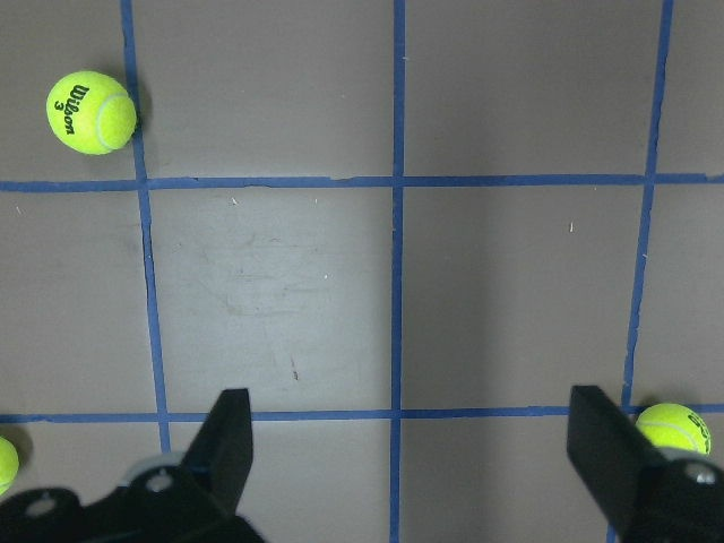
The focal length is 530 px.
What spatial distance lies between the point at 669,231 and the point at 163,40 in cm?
50.1

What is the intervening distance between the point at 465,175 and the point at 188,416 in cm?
36.6

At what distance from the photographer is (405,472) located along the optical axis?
55.9 cm

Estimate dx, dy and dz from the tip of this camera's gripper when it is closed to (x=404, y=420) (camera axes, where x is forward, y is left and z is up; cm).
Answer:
(38.7, -2.3, -11.7)

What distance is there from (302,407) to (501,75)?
37.4 cm

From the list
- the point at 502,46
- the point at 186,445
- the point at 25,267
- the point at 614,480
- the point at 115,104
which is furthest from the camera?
the point at 186,445

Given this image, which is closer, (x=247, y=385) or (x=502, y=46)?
(x=502, y=46)

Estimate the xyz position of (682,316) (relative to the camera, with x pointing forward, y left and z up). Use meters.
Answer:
(0.529, -0.312, -0.047)

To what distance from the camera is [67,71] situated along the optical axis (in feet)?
1.533

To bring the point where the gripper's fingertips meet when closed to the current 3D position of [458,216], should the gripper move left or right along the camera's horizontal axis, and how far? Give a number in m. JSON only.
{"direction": "right", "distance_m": 0.072}

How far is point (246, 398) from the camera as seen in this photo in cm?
14.0

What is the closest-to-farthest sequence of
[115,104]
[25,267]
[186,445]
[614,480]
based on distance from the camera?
1. [614,480]
2. [115,104]
3. [25,267]
4. [186,445]

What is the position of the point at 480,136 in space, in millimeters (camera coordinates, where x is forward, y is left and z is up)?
(487, -100, 123)

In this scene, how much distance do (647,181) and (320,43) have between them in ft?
1.080

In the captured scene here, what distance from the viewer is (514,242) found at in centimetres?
50.9

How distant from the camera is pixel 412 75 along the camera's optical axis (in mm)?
475

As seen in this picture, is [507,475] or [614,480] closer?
[614,480]

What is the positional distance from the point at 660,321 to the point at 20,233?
626mm

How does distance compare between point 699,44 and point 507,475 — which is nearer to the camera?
point 699,44

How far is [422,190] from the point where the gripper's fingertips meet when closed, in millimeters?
358

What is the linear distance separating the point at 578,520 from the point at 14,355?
612 mm

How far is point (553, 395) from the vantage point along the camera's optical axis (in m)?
0.544

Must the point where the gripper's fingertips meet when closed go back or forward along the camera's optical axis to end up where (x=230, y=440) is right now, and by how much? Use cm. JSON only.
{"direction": "back", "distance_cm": 3.5}

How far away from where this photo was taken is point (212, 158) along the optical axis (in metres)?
0.486

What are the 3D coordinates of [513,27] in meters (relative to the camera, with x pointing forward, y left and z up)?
(0.468, -0.126, 0.214)

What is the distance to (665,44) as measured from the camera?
47.4 centimetres

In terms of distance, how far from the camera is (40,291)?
0.508 m
